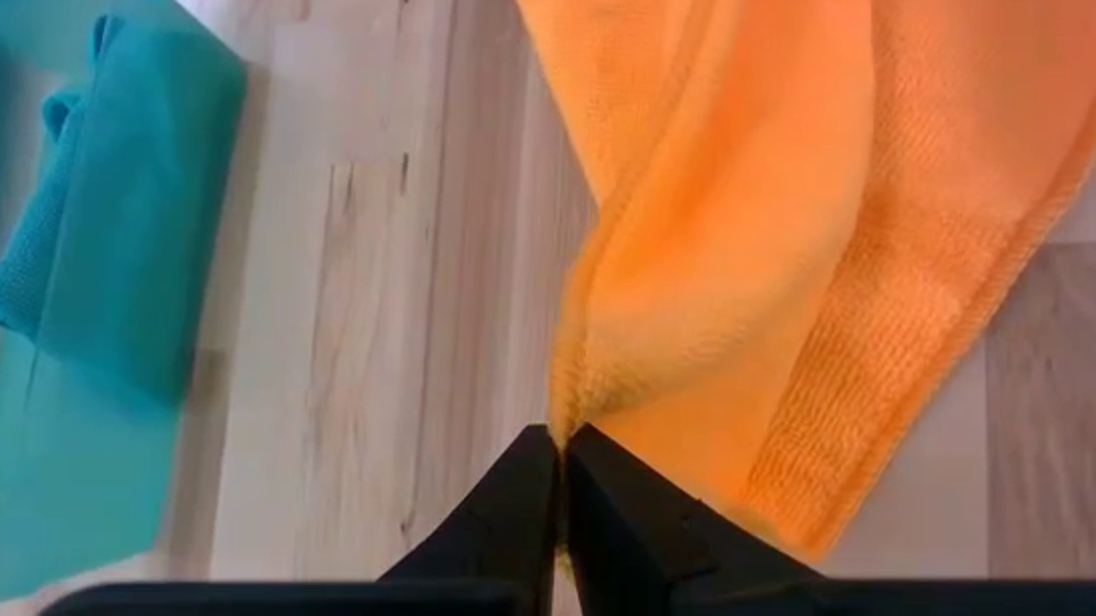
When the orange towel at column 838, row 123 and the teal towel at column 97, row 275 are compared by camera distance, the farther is the teal towel.
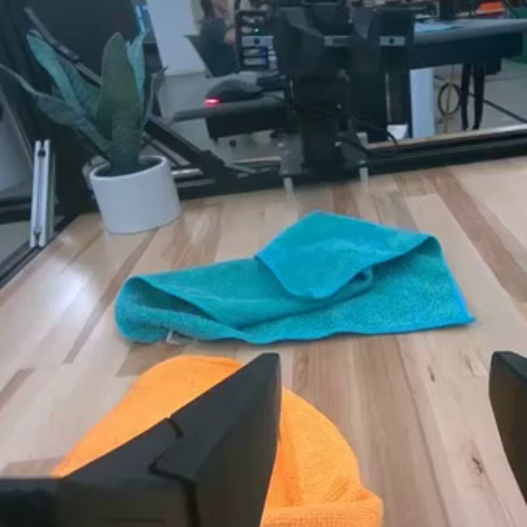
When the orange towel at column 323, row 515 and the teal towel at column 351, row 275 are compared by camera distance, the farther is the teal towel.
